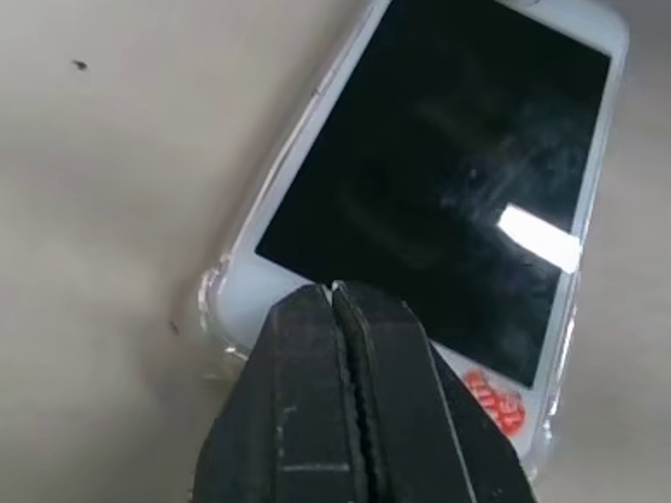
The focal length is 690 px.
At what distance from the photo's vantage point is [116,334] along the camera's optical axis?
101mm

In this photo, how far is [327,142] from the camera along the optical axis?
4.85 inches

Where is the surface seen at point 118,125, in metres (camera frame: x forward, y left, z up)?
(0.119, 0.038, 0.022)

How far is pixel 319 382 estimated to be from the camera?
6.7 cm

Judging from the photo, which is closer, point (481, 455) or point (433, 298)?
point (481, 455)

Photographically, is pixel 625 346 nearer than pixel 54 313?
No

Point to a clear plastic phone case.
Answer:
(217, 292)

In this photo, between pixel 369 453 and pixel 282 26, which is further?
pixel 282 26

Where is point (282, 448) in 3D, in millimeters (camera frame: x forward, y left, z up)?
(60, 5, -18)

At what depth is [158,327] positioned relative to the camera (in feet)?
0.34

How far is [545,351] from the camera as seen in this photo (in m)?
0.12

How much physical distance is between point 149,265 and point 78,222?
0.045 ft

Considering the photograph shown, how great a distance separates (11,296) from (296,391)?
56mm

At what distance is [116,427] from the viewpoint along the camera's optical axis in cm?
9.4

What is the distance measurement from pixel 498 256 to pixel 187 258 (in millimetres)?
55

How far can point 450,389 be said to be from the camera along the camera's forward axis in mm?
69

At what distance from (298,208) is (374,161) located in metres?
0.02

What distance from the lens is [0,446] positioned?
8.8cm
